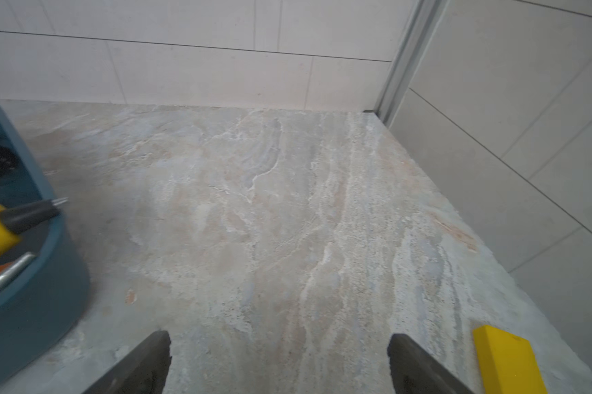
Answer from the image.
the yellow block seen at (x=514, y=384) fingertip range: 0.17 m
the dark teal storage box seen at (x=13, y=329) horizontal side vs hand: left
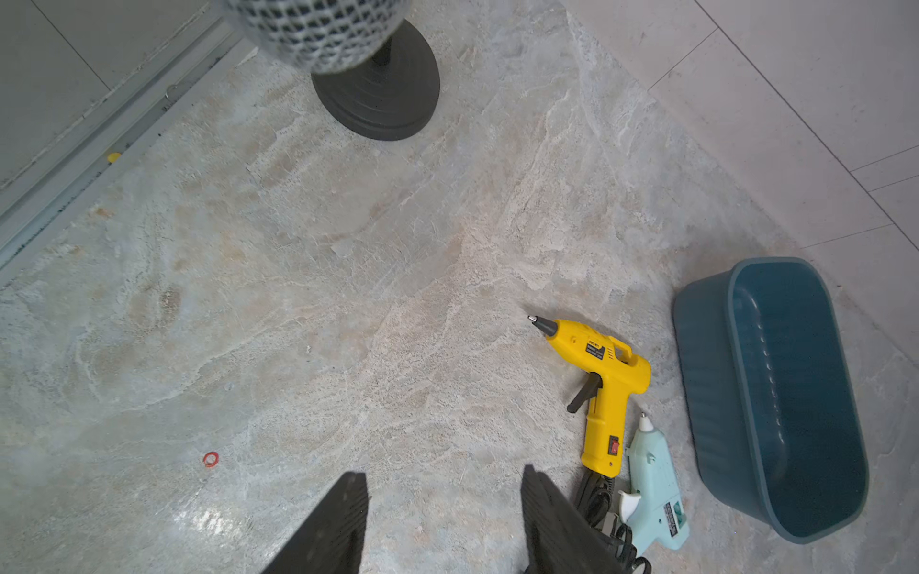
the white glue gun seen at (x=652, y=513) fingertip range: 0.30 m
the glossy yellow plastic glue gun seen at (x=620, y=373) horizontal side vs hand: right
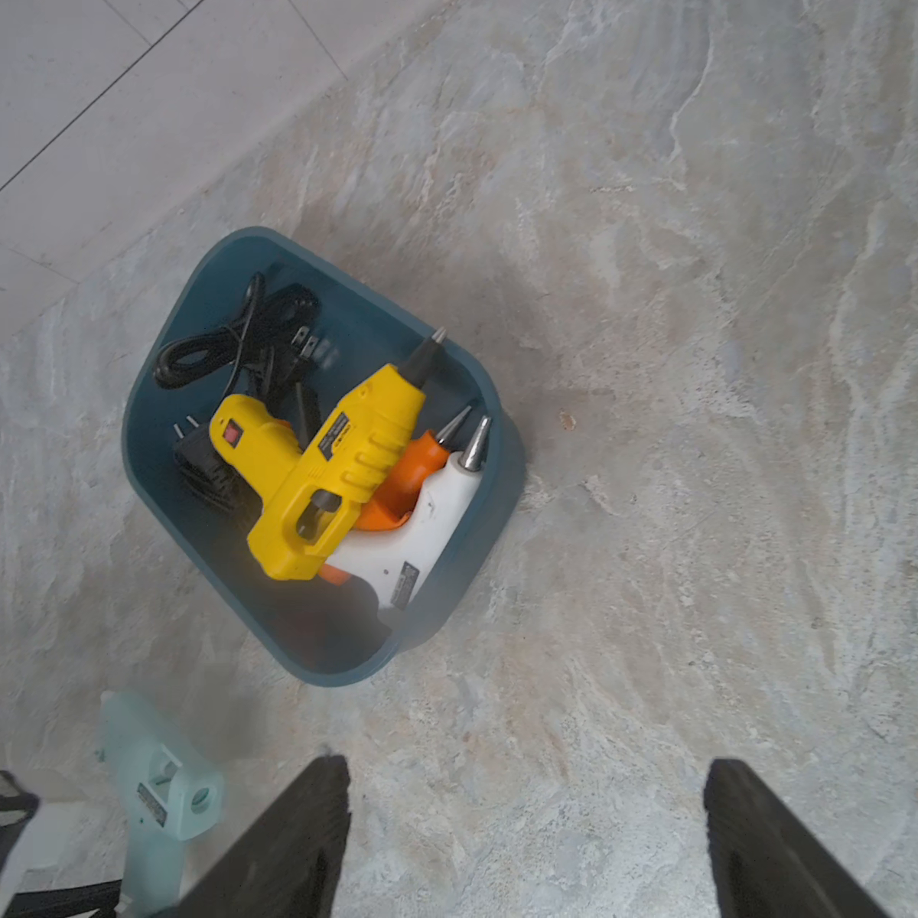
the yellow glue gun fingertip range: 0.18 m
